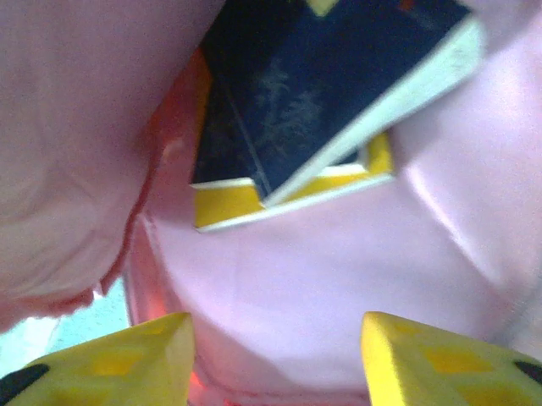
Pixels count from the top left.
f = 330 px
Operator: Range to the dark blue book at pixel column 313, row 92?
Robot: Approx. 18.5 centimetres.
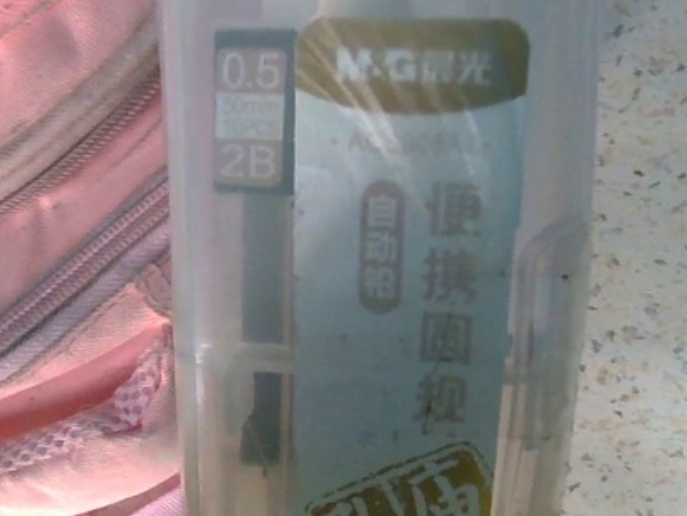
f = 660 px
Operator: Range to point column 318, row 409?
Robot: Approx. 8.3 centimetres.
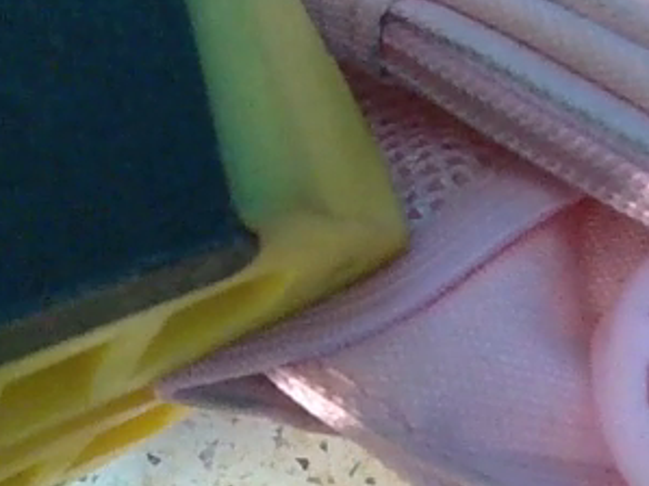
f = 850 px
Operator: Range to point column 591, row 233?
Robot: Approx. 7.3 centimetres.
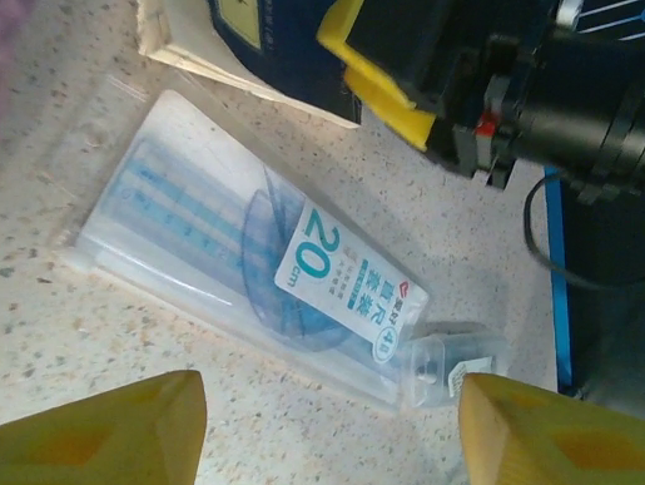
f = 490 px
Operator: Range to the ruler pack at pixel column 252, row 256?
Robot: Approx. 23.1 centimetres.
